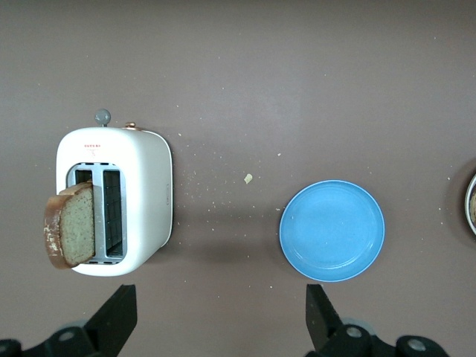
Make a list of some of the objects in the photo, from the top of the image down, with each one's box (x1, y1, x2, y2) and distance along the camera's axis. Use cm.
- white toaster: [57, 109, 173, 277], 40.4 cm
- blue plate: [280, 180, 385, 282], 56.0 cm
- bread slice: [44, 181, 95, 268], 36.1 cm

